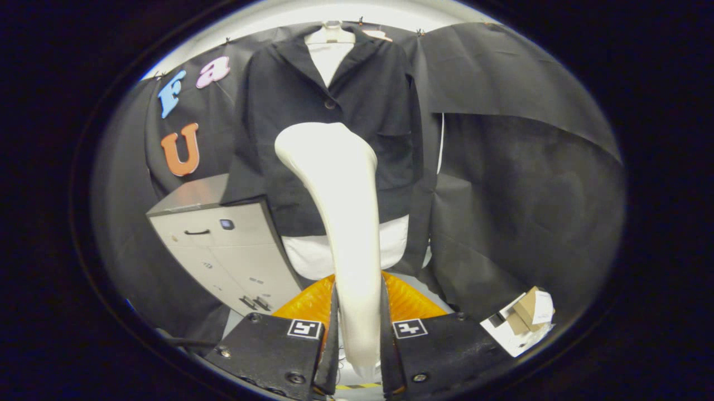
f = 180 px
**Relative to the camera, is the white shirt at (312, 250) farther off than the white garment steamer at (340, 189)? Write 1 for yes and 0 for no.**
1

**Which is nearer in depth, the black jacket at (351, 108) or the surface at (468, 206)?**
black jacket at (351, 108)

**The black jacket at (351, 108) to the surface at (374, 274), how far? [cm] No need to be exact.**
35

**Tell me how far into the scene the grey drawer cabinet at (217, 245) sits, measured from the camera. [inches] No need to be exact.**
15

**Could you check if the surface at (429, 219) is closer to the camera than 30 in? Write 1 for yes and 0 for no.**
0

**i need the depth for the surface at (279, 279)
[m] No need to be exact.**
0.50

